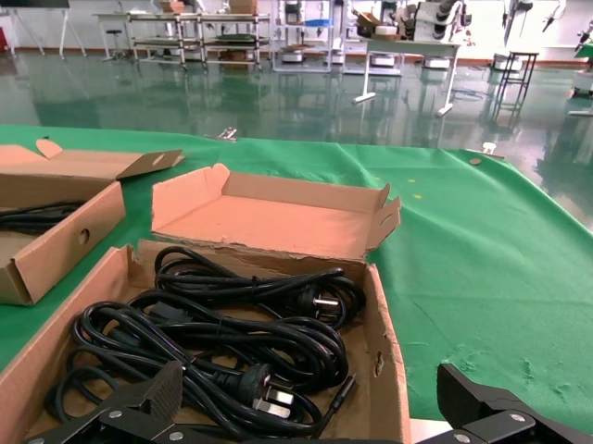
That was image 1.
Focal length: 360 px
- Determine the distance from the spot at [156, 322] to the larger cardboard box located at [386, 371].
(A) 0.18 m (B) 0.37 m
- A
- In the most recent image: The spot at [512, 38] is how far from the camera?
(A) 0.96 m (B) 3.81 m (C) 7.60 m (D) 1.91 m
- B
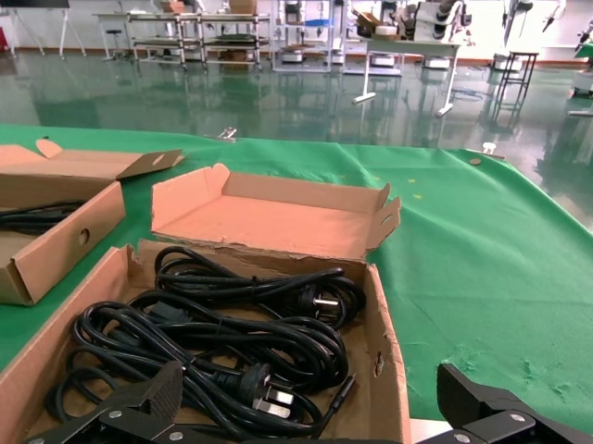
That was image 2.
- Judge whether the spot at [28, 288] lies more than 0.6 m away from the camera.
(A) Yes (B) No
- B
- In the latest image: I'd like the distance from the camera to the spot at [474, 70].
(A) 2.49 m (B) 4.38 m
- B
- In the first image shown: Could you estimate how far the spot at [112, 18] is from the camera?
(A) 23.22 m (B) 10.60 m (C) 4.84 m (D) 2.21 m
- C
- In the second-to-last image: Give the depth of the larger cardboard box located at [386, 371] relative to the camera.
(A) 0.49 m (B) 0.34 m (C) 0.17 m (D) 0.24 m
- D
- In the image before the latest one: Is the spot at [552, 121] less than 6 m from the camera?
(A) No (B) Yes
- B
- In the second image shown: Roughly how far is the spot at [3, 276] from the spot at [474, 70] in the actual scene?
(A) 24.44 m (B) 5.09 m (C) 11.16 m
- B
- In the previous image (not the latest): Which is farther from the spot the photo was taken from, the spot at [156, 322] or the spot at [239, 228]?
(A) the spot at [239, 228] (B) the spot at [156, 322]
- A
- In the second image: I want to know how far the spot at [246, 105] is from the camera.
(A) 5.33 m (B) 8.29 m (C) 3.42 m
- C
